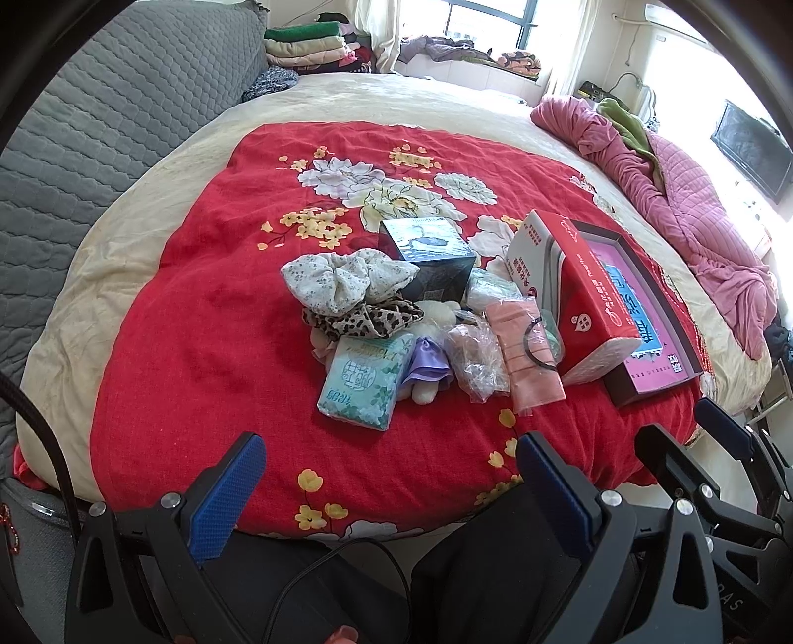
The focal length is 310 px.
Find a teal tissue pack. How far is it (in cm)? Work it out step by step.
Position in the image: (367, 370)
Endpoints: (350, 422), (378, 339)
Size in pixels = √((378 − 350)² + (422 − 339)²) = 88 px
Real size ≈ 6.2 cm
Depth = focal length × real size ÷ size in pixels = 310 × 6.2 ÷ 88 = 21.8 cm
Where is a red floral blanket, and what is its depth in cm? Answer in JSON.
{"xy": [210, 358], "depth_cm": 23.8}
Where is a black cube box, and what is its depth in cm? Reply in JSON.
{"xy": [430, 242], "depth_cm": 27.3}
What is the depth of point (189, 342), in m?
0.24
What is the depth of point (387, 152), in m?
0.49
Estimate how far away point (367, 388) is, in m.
0.21
